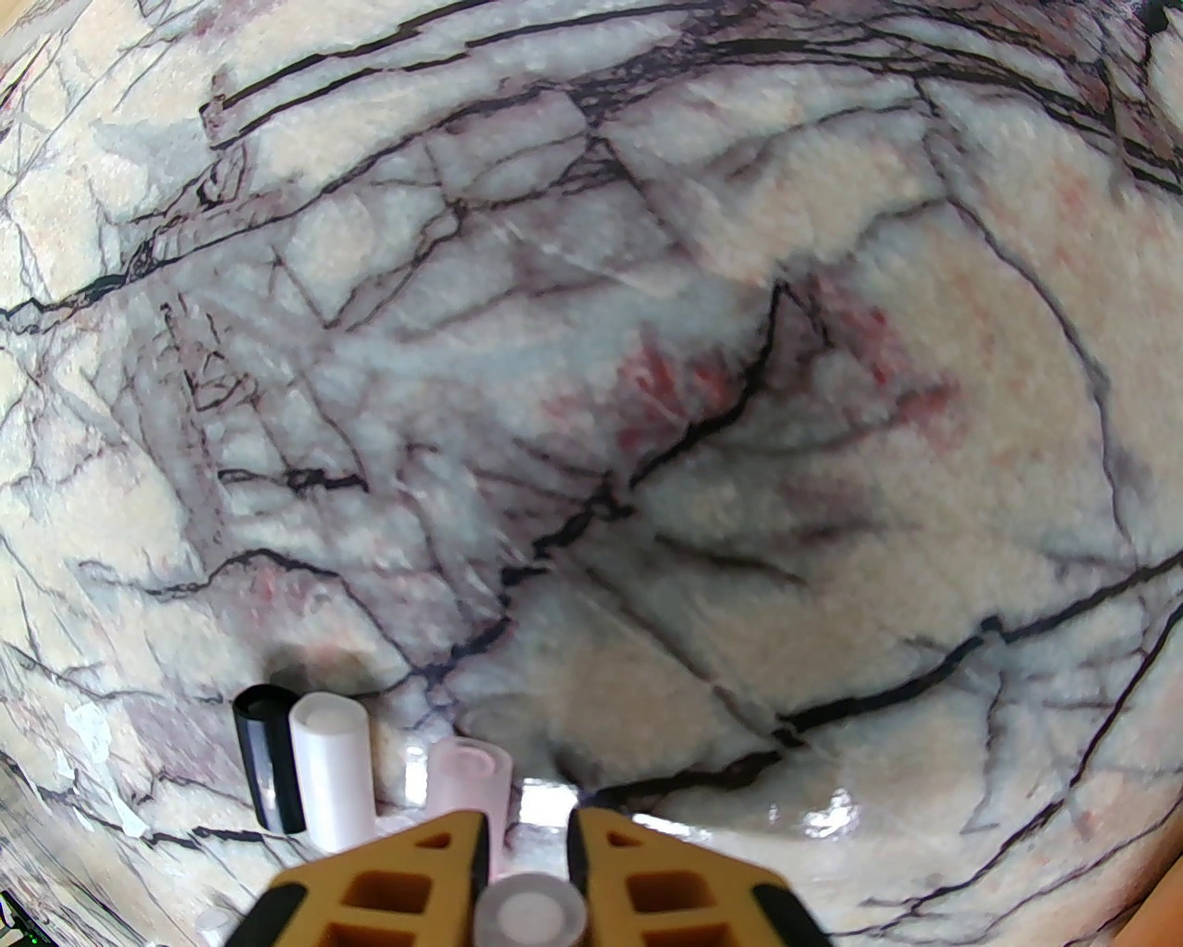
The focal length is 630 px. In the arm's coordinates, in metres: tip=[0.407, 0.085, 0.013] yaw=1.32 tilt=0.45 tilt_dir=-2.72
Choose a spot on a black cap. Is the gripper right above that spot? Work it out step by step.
Black cap: at (270, 759)
Spot straight below the gripper: (565, 752)
Gap right in the image ≈ -0.057 m
Gap up in the image ≈ -0.010 m
Image right, in the arm's axes = (cos(yaw), sin(yaw)) = (cos(1.32), sin(1.32)) = (0.248, 0.969)
Image up, in the arm's axes = (-sin(yaw), cos(yaw)) = (-0.969, 0.248)
Move = gap right × image right + gap up × image up = -0.057 × (0.248, 0.969) + (-0.010) × (-0.969, 0.248) = (-0.004, -0.058) m
Goal = tip + move = (0.407, 0.085) + (-0.004, -0.058) = (0.403, 0.027) m
Length of the move = √((-0.004)² + (-0.058)²) = 0.058 m
Lined up (within 0.02 m)? 0.058 ≥ 0.02, so no
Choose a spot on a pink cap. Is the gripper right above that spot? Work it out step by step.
Pink cap: at (467, 775)
Spot straight below the gripper: (565, 752)
Gap right in the image ≈ -0.015 m
Gap up in the image ≈ -0.004 m
Image right, in the arm's axes = (cos(yaw), sin(yaw)) = (cos(1.32), sin(1.32)) = (0.248, 0.969)
Image up, in the arm's axes = (-sin(yaw), cos(yaw)) = (-0.969, 0.248)
Move = gap right × image right + gap up × image up = -0.015 × (0.248, 0.969) + (-0.004) × (-0.969, 0.248) = (0.000, -0.016) m
Goal = tip + move = (0.407, 0.085) + (0.000, -0.016) = (0.407, 0.069) m
Length of the move = √(0.000² + (-0.016)²) = 0.016 m
Lined up (within 0.02 m)? 0.016 < 0.02, so yes
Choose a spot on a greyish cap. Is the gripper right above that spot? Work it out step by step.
Greyish cap: at (530, 909)
Spot straight below the gripper: (565, 752)
Gap right in the image ≈ 0.007 m, ignoring height (the point only appears left of the landing spot because of the viewpoint)
Gap up in the image ≈ 0.003 m
Image right, in the arm's axes = (cos(yaw), sin(yaw)) = (cos(1.32), sin(1.32)) = (0.248, 0.969)
Image up, in the arm's axes = (-sin(yaw), cos(yaw)) = (-0.969, 0.248)
Move = gap right × image right + gap up × image up = 0.007 × (0.248, 0.969) + 0.003 × (-0.969, 0.248) = (-0.001, 0.008) m
Goal = tip + move = (0.407, 0.085) + (-0.001, 0.008) = (0.406, 0.093) m
Length of the move = √((-0.001)² + 0.008²) = 0.008 m
Lined up (within 0.02 m)? 0.008 < 0.02, so yes
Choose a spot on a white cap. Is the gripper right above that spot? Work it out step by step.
White cap: at (333, 767)
Spot straight below the gripper: (565, 752)
Gap right in the image ≈ -0.041 m
Gap up in the image ≈ -0.006 m
Image right, in the arm's axes = (cos(yaw), sin(yaw)) = (cos(1.32), sin(1.32)) = (0.248, 0.969)
Image up, in the arm's axes = (-sin(yaw), cos(yaw)) = (-0.969, 0.248)
Move = gap right × image right + gap up × image up = -0.041 × (0.248, 0.969) + (-0.006) × (-0.969, 0.248) = (-0.004, -0.041) m
Goal = tip + move = (0.407, 0.085) + (-0.004, -0.041) = (0.403, 0.044) m
Length of the move = √((-0.004)² + (-0.041)²) = 0.041 m
Lined up (within 0.02 m)? 0.041 ≥ 0.02, so no
